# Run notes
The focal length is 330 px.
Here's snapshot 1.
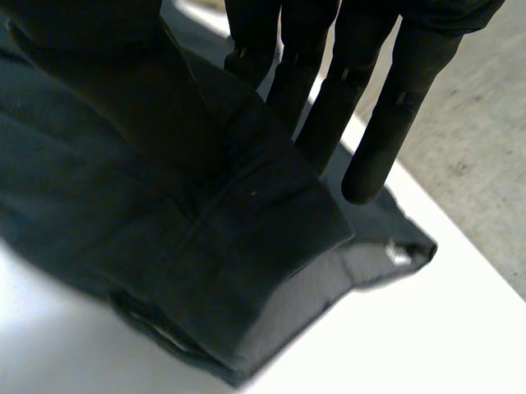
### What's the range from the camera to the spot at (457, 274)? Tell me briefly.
Looks like 48.2cm.

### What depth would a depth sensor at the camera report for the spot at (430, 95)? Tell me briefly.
Estimated at 59.8cm.

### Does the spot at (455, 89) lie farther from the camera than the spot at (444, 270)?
Yep.

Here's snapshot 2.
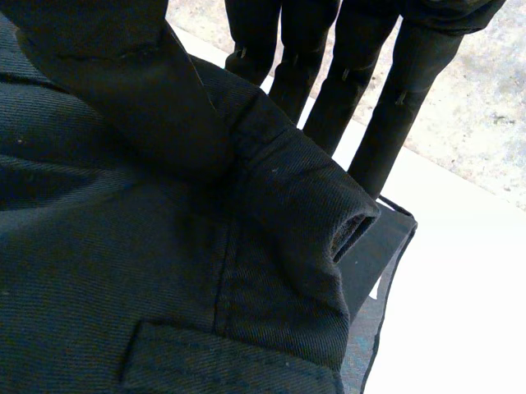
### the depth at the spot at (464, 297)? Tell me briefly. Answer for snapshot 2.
Looks like 36.6cm.

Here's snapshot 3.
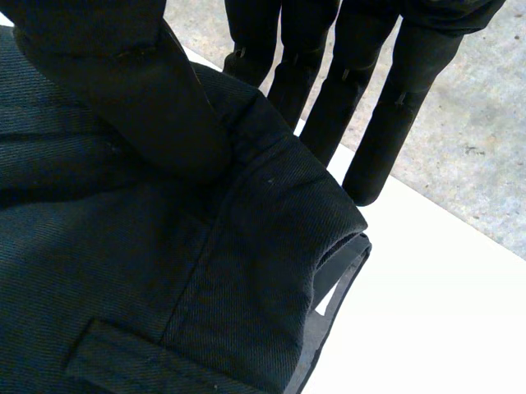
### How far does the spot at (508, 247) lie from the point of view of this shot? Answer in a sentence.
It's roughly 54.9cm from the lens.

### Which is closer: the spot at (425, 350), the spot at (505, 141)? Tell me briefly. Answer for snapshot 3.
Should be the spot at (425, 350).

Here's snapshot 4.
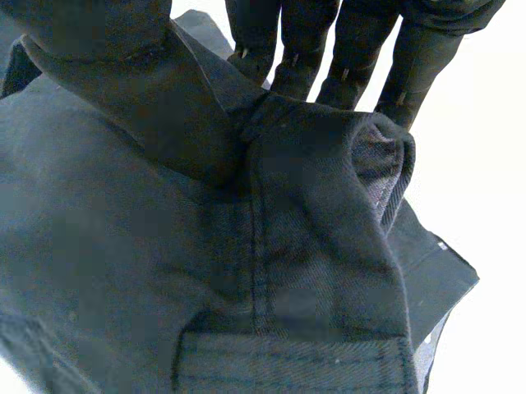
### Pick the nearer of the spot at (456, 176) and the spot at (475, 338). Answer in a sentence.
The spot at (475, 338) is nearer the lens.

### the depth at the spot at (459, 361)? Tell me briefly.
Somewhere near 34.9cm.

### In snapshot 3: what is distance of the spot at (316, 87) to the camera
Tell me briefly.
Estimated at 59.5cm.

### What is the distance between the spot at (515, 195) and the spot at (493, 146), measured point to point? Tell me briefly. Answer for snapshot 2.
Just about 9.4cm.

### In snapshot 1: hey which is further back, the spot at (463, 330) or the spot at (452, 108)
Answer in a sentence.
The spot at (452, 108) is the more distant one.

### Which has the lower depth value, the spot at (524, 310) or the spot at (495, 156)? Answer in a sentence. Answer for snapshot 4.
The spot at (524, 310) is the nearer one.

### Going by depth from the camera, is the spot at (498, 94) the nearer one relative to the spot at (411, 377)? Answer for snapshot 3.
Nope.

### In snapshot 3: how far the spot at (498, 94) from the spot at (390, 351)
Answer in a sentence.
They're about 41.3cm apart.

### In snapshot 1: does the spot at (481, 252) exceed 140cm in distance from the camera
Nope.

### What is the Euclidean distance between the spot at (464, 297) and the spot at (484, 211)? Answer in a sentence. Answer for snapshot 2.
It comes to 19.8cm.

